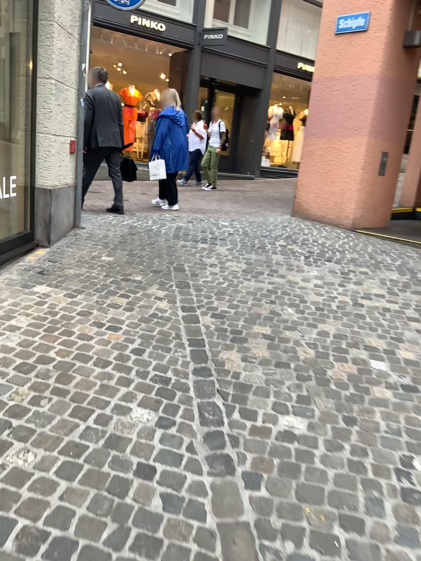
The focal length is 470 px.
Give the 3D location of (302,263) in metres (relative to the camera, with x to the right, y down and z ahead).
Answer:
(0.88, -0.11, 4.47)

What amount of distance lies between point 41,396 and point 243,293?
190 cm

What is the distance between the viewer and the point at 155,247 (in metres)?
4.62

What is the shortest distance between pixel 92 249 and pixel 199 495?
2.98 meters

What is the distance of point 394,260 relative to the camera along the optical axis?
4758mm

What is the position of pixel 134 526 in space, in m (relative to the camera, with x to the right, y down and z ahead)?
(-0.25, 0.83, 1.55)

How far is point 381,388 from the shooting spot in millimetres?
2516

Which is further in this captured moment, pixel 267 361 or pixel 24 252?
pixel 24 252

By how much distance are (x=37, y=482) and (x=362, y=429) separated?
1.40m

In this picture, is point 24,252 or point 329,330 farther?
point 24,252

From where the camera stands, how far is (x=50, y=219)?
4.23m

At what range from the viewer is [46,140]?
4023 mm

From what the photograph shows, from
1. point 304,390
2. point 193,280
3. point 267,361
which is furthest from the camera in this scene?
point 193,280

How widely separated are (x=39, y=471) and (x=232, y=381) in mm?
1085

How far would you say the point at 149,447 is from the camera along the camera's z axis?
75.6 inches

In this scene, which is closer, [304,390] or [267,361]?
[304,390]

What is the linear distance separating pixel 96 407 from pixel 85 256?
7.28ft

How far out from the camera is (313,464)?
1.92 metres

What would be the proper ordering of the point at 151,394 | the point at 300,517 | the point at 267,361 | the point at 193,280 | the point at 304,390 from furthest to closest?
the point at 193,280, the point at 267,361, the point at 304,390, the point at 151,394, the point at 300,517

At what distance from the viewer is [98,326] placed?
2861mm

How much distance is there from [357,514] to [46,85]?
384 centimetres

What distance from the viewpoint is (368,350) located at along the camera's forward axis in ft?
9.54

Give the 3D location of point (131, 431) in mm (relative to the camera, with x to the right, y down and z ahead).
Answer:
(-330, 666, 1987)
